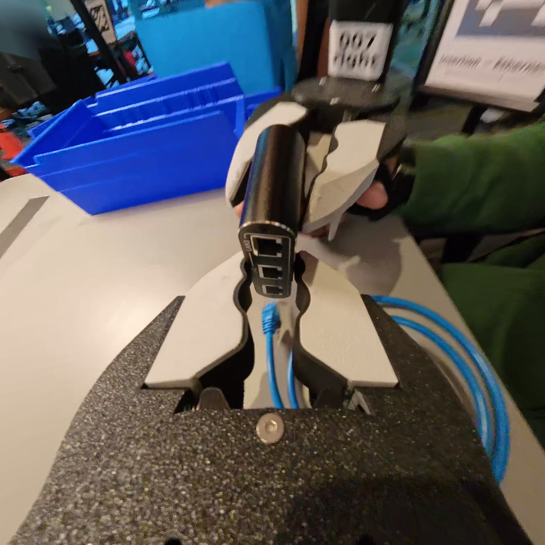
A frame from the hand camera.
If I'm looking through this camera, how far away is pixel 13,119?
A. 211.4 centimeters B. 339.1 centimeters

B.

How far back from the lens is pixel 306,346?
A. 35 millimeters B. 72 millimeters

B.

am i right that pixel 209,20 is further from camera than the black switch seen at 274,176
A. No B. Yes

B.

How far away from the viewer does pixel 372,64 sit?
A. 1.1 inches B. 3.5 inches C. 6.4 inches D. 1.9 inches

C.

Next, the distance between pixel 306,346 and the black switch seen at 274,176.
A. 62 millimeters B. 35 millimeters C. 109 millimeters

A.

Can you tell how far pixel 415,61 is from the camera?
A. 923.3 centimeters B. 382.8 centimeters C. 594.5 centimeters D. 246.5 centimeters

D.

